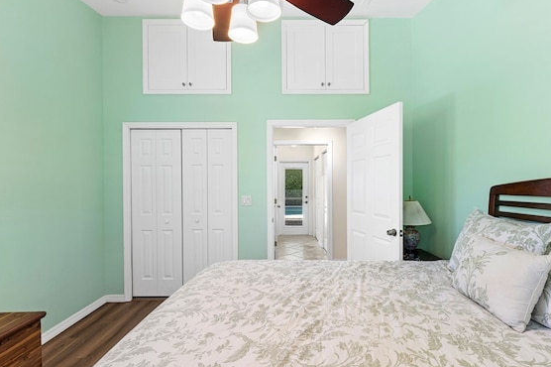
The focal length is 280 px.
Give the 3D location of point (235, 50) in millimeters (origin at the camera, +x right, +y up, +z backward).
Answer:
(-436, 1465, -3107)

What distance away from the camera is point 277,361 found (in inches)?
33.5

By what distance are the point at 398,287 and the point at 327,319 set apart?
0.58 m

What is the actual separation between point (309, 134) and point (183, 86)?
2310 mm

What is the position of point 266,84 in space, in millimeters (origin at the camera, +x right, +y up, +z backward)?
(-98, 1090, -3107)

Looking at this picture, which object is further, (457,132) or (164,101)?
(164,101)

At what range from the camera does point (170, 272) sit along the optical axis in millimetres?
3192

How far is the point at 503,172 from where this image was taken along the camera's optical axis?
73.3 inches

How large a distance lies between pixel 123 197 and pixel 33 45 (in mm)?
1546

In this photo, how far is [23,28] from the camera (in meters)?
2.21

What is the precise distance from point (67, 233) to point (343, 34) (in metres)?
3.42

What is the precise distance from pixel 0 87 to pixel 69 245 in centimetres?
139

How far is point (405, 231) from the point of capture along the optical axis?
254cm

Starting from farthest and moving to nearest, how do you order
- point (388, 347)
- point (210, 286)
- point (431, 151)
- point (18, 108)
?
point (431, 151) → point (18, 108) → point (210, 286) → point (388, 347)

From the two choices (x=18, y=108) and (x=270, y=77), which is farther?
(x=270, y=77)

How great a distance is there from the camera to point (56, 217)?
8.12ft

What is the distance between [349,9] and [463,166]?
1.58 m

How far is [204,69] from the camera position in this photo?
311 cm

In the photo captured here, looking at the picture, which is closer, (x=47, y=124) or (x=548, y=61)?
(x=548, y=61)

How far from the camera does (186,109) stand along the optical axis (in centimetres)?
314

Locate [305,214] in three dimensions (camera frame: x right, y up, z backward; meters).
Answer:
(0.87, -0.89, -7.75)

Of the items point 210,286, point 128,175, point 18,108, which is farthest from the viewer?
point 128,175

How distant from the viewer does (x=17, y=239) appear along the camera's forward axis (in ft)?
6.92
